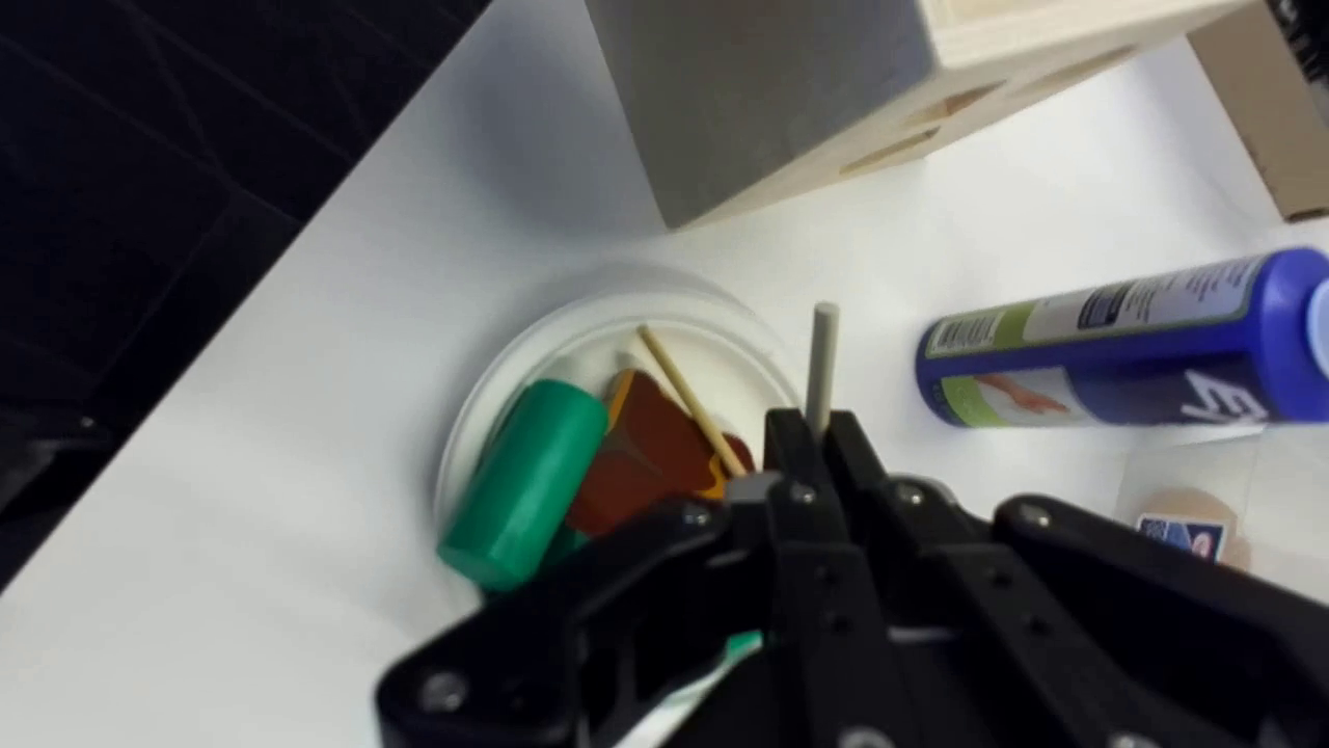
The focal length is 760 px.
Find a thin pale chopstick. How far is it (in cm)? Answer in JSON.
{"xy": [823, 358], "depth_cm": 17.8}
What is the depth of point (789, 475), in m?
0.139
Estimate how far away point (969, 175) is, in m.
0.365
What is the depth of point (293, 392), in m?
0.237
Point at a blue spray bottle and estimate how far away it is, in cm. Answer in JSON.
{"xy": [1120, 349], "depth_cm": 24.9}
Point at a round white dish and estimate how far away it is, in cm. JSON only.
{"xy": [598, 322], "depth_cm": 27.6}
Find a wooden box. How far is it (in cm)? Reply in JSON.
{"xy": [769, 95], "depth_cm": 21.5}
